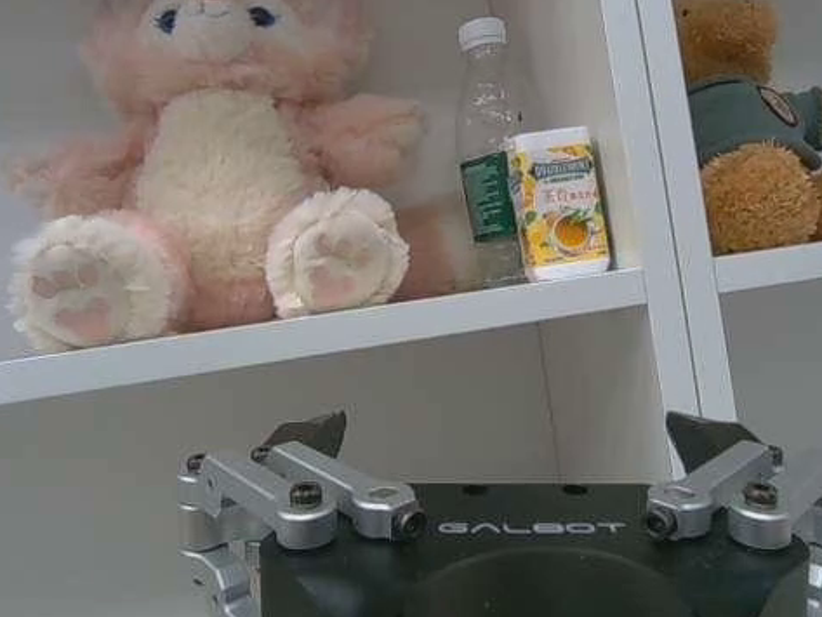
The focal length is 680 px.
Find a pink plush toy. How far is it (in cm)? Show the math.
Pixel: (230, 211)
Opposite edges: (47, 157), (413, 103)
Size in pixels = √((413 − 47)² + (157 − 103)²) = 370 px
True size ≈ 22.1 cm
Depth = focal length × true size / size in pixels = 680 × 22.1 / 370 = 40.6 cm
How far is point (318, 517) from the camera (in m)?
0.116
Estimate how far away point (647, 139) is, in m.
0.336
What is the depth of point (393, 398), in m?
0.546
